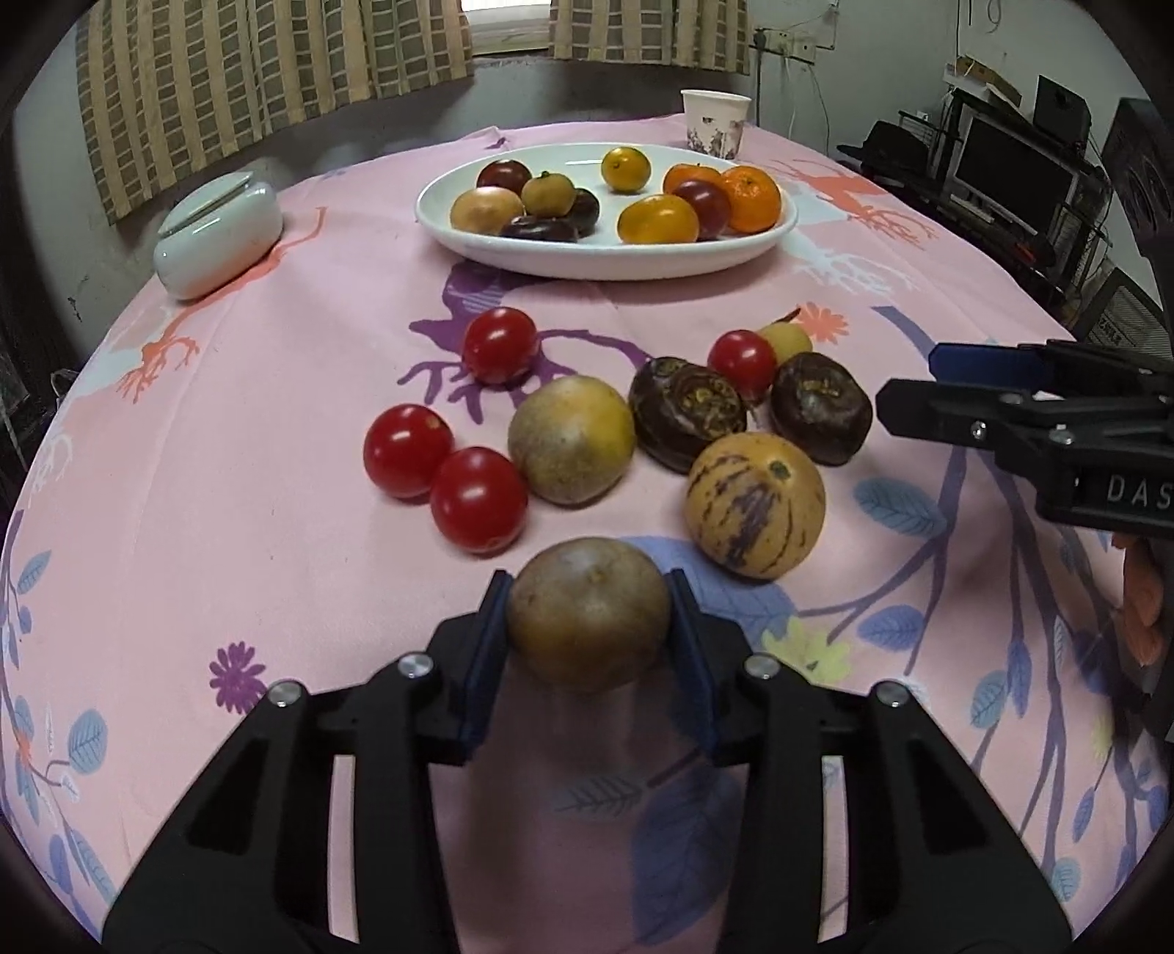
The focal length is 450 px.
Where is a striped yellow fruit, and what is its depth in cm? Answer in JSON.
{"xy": [756, 507], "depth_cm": 10.6}
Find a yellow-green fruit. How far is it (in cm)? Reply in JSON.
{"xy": [573, 439], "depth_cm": 12.9}
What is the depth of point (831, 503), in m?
0.14
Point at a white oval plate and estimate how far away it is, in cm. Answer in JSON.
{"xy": [610, 261], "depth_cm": 18.9}
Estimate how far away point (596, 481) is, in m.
0.13
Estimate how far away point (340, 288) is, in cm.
23.5
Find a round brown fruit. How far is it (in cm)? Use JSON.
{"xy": [588, 613], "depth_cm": 9.3}
